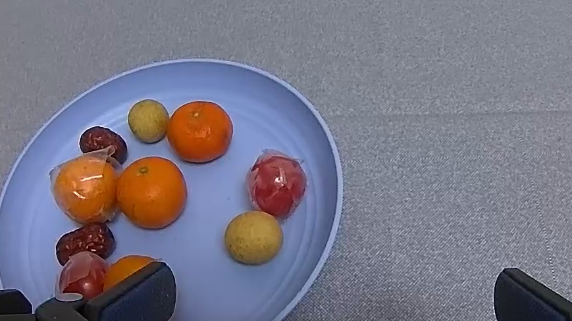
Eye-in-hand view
The oval orange seen at column 151, row 186, compared to the yellow ball-shaped fruit seen at column 253, row 237, appears on the left side in the image.
The vertical direction in the picture that takes the dark date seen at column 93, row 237 to the blue plate seen at column 228, row 305 is down.
To place the blue plate seen at column 228, row 305 at the dark date, the robot would have to move it horizontally to the left in the image.
The way the oval orange seen at column 151, row 186 must go, vertically in the frame, to land at the blue plate seen at column 228, row 305 is down.
Toward the blue plate seen at column 228, row 305, the yellow ball-shaped fruit seen at column 253, row 237 must move in the image in this vertical direction: down.
